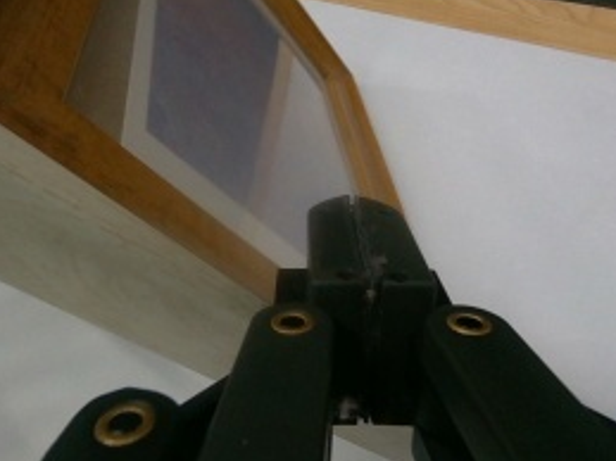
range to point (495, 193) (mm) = 265
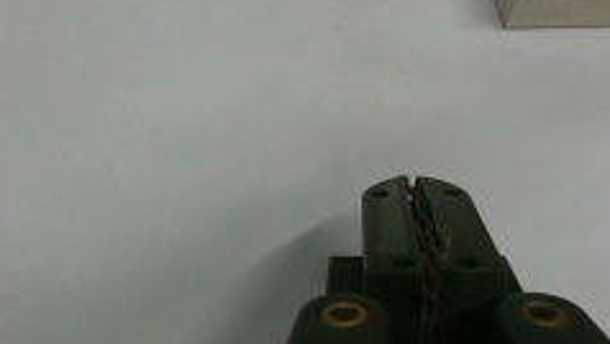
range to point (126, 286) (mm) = 118
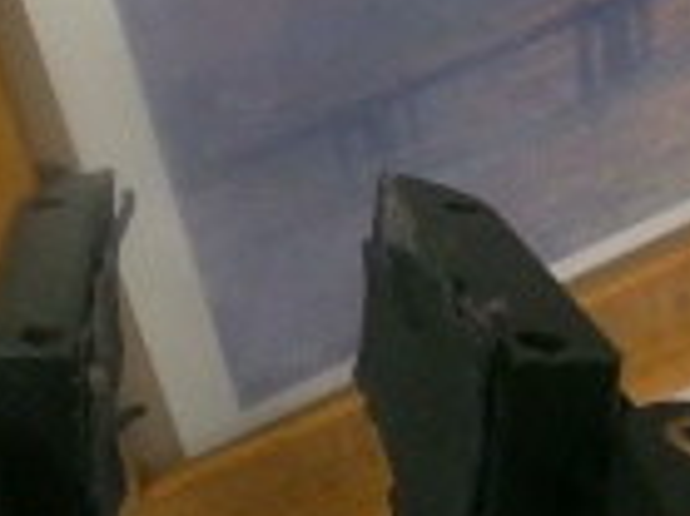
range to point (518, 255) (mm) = 92
